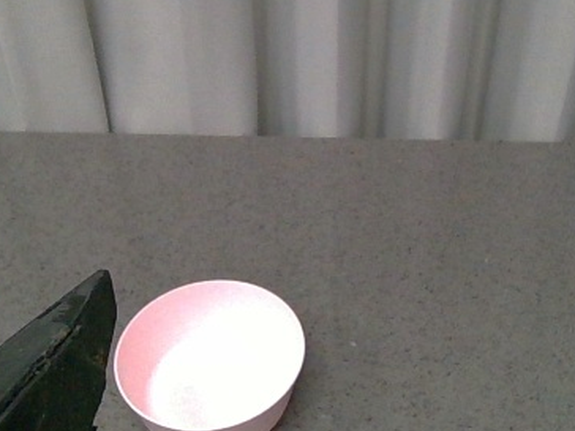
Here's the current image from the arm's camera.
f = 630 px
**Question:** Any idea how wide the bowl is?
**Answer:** 118 mm

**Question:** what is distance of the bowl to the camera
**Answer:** 448 mm

